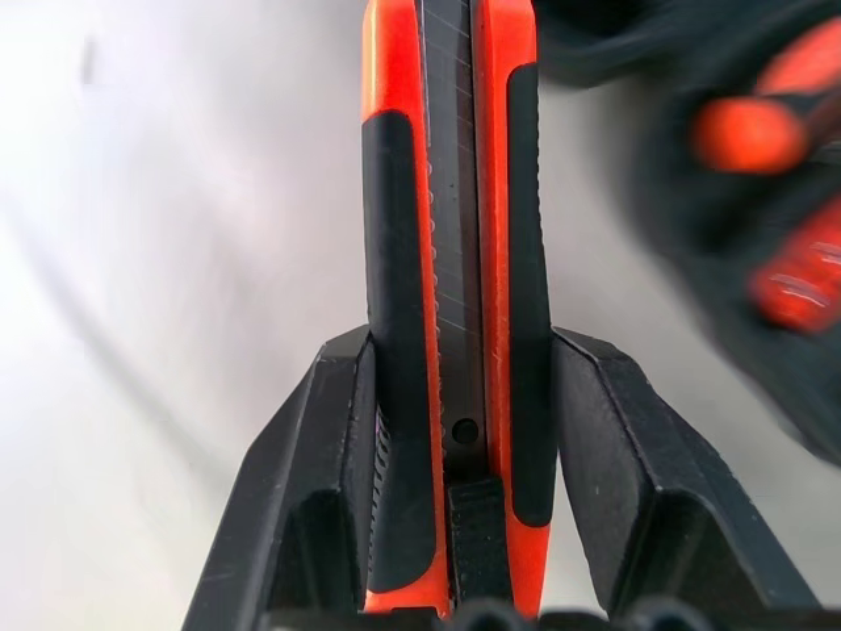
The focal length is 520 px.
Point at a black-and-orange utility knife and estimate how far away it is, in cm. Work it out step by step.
Pixel: (454, 243)
Opposite edges: (369, 308), (548, 307)
Size in the image = sqrt((548 - 369)^2 + (308 - 307)^2) = 179 px
Physical size: about 3.2 cm
Distance = focal length * physical size / size in the image = 520 * 3.2 / 179 = 9.3 cm
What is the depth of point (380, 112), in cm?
8.8
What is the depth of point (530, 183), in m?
0.09
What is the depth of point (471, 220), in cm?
9.6
